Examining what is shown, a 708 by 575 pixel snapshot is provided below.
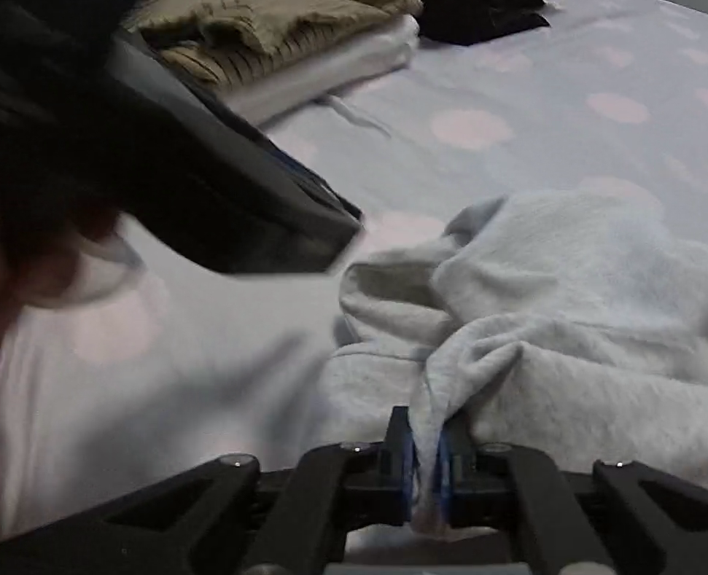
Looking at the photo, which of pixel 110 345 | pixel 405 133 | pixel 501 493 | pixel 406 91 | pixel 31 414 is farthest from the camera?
pixel 406 91

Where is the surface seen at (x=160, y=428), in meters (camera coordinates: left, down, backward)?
(0.094, 0.067, -0.244)

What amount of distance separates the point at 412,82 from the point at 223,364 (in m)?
0.38

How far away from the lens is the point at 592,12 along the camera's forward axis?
2.576 feet

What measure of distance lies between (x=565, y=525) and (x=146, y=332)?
0.27 m

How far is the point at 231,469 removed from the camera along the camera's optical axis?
0.09 m

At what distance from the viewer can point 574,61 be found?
0.58 metres

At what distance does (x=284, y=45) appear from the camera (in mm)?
410

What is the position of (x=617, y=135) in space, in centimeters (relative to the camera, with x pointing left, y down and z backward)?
(-23.8, -14.1, -44.3)

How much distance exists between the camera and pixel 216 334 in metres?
0.29

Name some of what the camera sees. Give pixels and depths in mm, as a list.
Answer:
- bed sheet [694, 107]: 499 mm
- grey sweatshirt [621, 326]: 148 mm

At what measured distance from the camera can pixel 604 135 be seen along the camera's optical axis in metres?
0.44

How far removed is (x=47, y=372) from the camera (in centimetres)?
27.0

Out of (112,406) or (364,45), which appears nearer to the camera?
(112,406)

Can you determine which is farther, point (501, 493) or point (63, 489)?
point (63, 489)

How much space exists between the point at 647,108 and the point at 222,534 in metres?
0.58

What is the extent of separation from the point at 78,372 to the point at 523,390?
0.796ft

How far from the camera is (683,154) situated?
41.9cm
